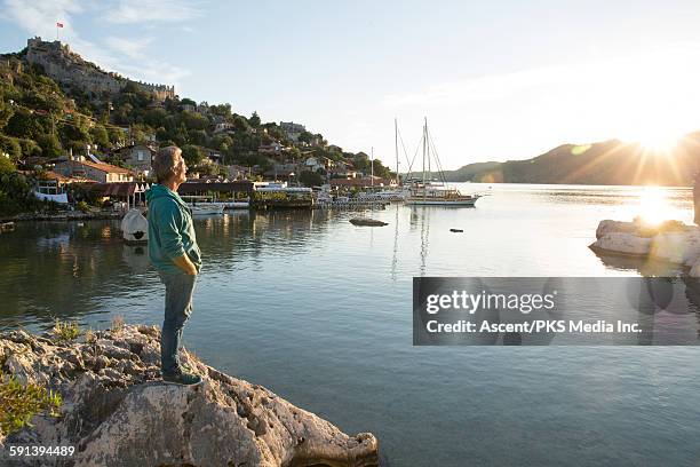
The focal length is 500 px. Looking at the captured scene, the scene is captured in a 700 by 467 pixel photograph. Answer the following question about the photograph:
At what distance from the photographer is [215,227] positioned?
62.4 meters

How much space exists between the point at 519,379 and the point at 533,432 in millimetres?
3401

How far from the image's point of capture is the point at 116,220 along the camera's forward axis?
2598 inches

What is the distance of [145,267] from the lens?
3344 cm

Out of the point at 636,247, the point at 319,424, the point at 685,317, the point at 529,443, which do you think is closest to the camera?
the point at 319,424

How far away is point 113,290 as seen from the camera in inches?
1027

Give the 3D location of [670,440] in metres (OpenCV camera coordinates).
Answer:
(6.80, 4.38, 10.67)

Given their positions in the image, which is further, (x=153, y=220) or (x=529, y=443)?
(x=529, y=443)

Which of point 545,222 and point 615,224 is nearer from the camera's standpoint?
point 615,224

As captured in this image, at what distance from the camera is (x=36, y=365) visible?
266 inches

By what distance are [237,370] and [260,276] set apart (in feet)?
53.3

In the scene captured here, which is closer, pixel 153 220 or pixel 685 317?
pixel 153 220

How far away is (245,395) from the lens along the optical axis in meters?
7.49

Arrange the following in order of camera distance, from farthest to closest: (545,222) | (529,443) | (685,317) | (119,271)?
(545,222)
(119,271)
(685,317)
(529,443)

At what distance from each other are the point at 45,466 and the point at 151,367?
1661mm

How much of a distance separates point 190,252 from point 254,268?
27854mm

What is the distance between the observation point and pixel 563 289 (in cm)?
2814

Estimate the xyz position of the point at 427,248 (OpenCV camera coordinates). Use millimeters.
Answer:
(7083, 1417, 46188)

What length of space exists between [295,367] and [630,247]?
125ft

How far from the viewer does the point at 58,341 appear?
7949mm

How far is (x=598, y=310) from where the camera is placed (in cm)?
2278

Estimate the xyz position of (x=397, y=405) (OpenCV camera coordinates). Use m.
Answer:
(1.15, 4.17, 12.20)

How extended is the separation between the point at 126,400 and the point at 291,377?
25.6 ft
